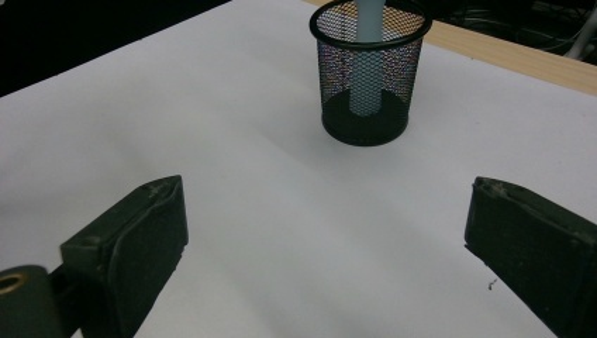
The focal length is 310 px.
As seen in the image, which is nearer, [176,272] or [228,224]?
[176,272]

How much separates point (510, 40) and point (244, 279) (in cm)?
172.0

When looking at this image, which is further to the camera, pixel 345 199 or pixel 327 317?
pixel 345 199

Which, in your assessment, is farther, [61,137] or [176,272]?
[61,137]

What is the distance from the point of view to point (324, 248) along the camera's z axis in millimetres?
216

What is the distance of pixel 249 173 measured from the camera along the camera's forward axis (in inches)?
10.60

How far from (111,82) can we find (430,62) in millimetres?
399

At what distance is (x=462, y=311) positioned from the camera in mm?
179

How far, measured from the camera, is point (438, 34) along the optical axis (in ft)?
1.383

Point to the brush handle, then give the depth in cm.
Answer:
[366, 57], 21.0 cm

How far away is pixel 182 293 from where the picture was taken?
20.6 centimetres

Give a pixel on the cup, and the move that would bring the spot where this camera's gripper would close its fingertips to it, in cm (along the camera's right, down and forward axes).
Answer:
(366, 106), offset (4.6, -5.6, 13.2)

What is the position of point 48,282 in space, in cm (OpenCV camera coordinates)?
(-4.3, 2.0, 5.2)

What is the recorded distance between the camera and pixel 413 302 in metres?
0.186

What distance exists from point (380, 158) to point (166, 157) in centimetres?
20.1

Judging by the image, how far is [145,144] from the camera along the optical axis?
0.311m

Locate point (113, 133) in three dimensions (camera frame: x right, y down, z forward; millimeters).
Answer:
(-200, -38, 330)

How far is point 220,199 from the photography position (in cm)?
25.5

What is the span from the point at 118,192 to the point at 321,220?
184 millimetres
